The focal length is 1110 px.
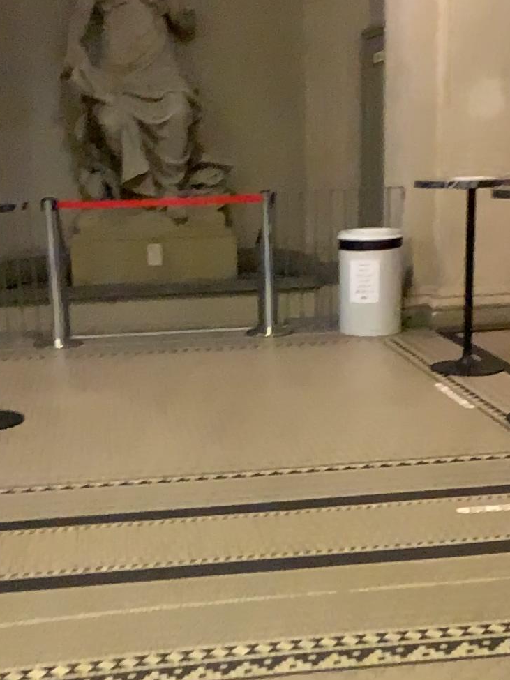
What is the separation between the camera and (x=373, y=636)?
3087mm

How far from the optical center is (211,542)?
12.6 ft

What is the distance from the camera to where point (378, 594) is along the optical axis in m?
3.37

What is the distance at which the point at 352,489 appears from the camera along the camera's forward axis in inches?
170
